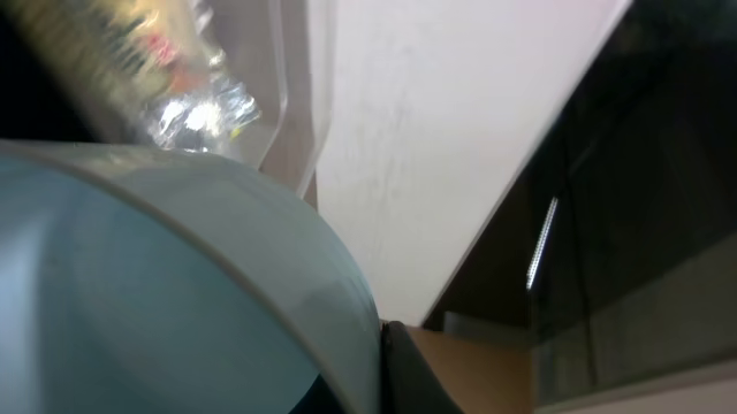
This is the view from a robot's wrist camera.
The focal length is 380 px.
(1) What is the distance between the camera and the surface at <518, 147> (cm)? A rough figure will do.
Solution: 59 centimetres
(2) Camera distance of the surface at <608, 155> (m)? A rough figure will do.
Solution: 1.89 metres
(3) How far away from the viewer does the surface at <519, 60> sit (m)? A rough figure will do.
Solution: 0.48 metres
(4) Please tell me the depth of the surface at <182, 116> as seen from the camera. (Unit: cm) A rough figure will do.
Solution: 18 centimetres
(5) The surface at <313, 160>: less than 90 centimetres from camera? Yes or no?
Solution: yes
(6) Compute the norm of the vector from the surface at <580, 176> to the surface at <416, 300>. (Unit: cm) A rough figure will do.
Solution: 141 centimetres
